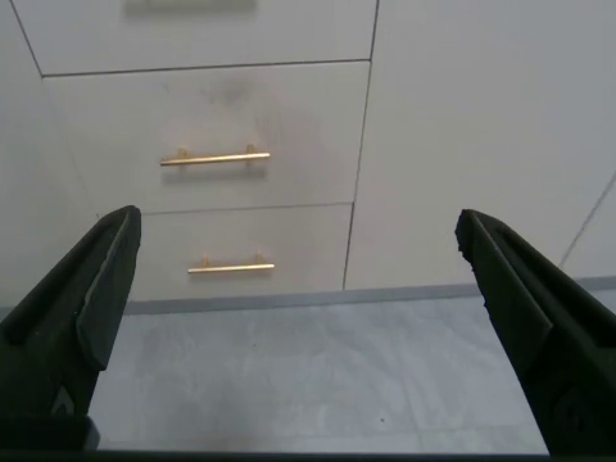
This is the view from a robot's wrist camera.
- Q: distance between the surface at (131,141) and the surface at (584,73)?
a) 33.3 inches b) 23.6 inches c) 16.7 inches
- b
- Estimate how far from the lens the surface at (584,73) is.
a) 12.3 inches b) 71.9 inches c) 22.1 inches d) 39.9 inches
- c
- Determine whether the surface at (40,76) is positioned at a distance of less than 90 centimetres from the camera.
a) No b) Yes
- b
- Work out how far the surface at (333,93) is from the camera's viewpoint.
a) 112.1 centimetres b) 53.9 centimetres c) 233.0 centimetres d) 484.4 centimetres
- b
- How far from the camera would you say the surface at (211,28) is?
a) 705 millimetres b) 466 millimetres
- b
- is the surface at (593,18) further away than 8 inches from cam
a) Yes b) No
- a
